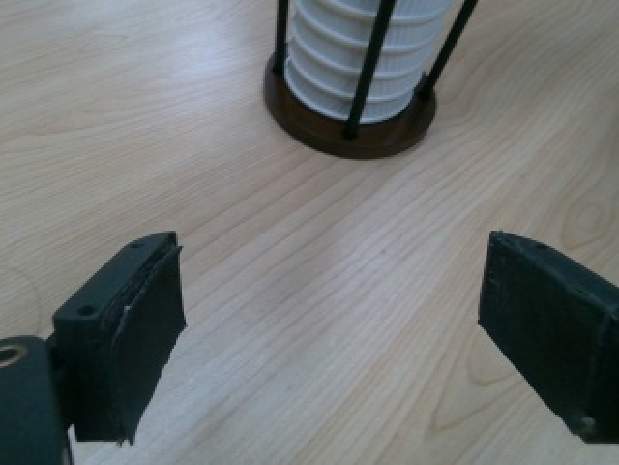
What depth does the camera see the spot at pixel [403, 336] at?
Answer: 7.3 inches.
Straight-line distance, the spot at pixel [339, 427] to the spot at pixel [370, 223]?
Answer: 3.9 inches.
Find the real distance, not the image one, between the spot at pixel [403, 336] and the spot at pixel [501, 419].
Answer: 1.9 inches.
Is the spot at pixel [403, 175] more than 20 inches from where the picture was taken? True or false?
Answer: False.
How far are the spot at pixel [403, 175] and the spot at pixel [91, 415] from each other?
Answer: 8.0 inches.
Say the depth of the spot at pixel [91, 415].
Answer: 2.5 inches.
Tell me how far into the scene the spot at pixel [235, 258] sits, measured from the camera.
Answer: 7.5 inches.
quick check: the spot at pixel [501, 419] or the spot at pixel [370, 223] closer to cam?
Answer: The spot at pixel [501, 419].
